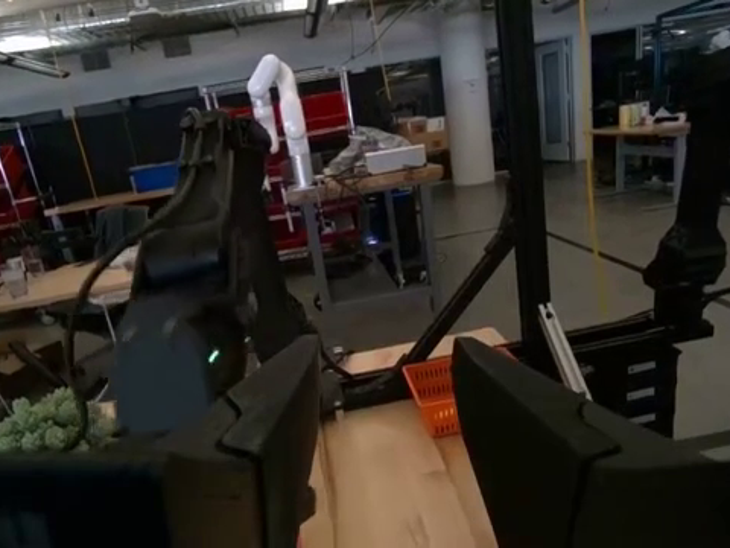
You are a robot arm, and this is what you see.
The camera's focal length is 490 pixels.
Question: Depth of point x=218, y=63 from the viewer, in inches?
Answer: 183.1 in

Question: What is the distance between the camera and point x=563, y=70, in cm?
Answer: 496.1 cm

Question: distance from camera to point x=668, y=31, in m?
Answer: 4.791 m

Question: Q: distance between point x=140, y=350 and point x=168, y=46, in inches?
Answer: 201.4 in

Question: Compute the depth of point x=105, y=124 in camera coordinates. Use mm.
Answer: 4175 mm

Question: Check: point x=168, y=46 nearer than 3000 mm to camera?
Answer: no

